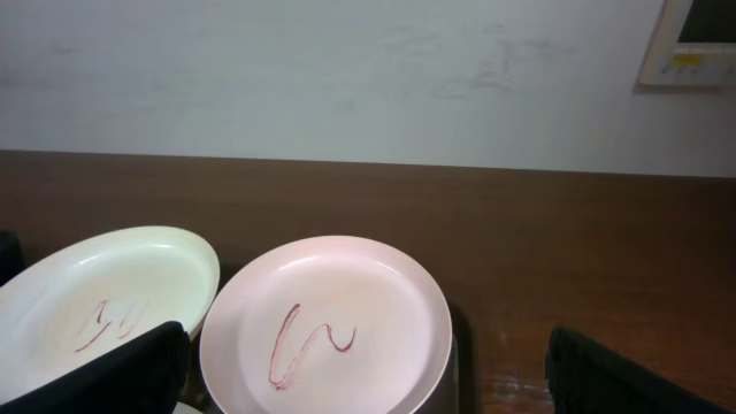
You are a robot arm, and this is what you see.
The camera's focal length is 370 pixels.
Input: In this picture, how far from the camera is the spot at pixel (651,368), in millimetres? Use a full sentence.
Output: From the viewpoint of this photo, the spot at pixel (651,368) is 271 mm away.
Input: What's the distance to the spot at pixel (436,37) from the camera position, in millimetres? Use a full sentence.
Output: In this image, the depth of the spot at pixel (436,37) is roughly 484 mm.
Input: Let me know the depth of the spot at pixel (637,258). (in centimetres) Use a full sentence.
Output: Along the camera's viewing axis, the spot at pixel (637,258) is 38.2 cm out.
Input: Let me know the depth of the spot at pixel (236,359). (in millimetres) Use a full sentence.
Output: Relative to the camera, the spot at pixel (236,359) sits at a depth of 266 mm.
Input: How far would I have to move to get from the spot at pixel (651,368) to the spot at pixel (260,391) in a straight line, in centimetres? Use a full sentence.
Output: The Euclidean distance from the spot at pixel (651,368) to the spot at pixel (260,391) measures 28.1 cm.
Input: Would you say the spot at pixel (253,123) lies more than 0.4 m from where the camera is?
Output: Yes
